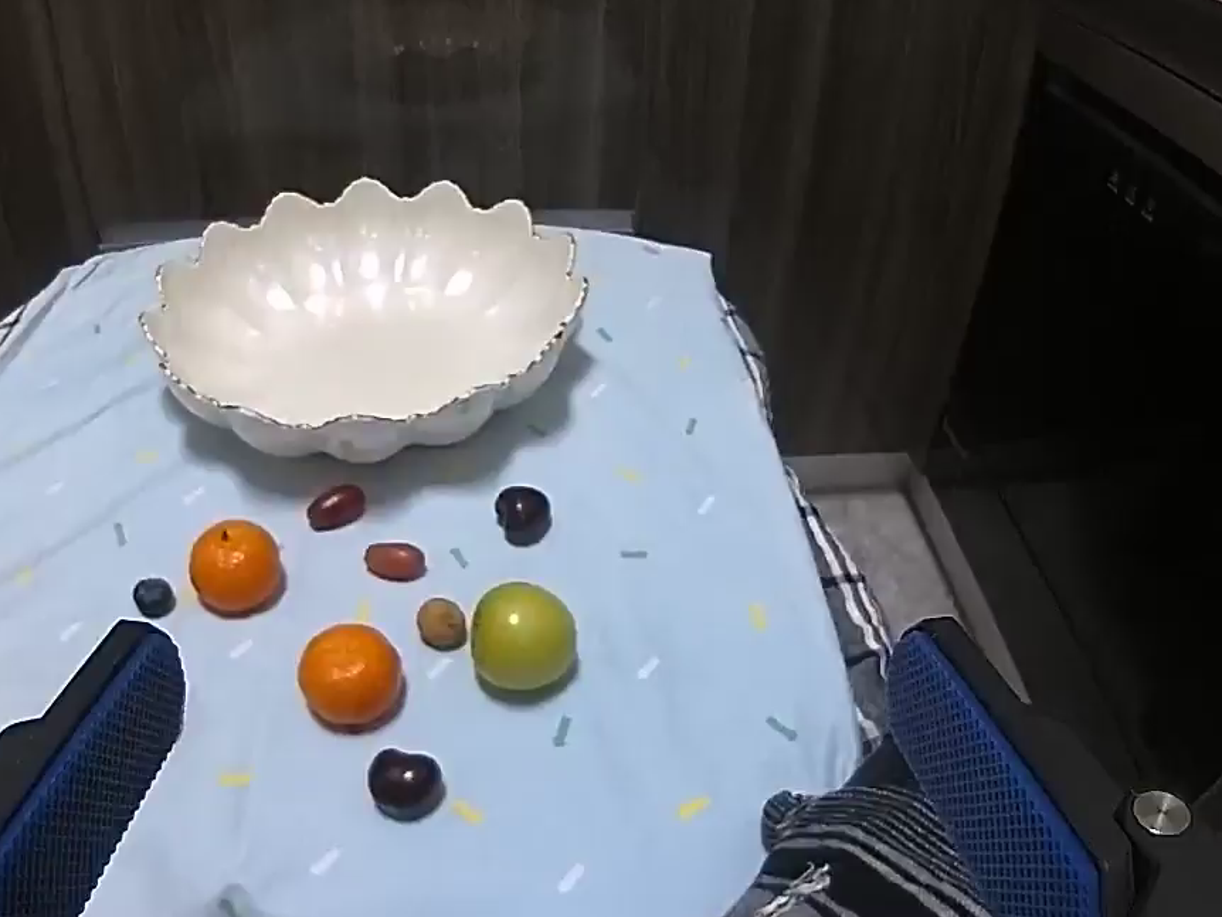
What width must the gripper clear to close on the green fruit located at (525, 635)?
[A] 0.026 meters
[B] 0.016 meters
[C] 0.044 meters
[C]
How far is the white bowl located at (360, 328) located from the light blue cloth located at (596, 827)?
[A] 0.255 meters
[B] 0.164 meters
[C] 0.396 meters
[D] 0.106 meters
[C]
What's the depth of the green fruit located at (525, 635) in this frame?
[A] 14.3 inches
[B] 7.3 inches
[A]
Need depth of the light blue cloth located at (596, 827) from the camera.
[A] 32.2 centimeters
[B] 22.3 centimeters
[A]
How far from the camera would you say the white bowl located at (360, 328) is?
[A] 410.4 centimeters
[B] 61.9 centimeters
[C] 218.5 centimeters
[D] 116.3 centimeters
[B]
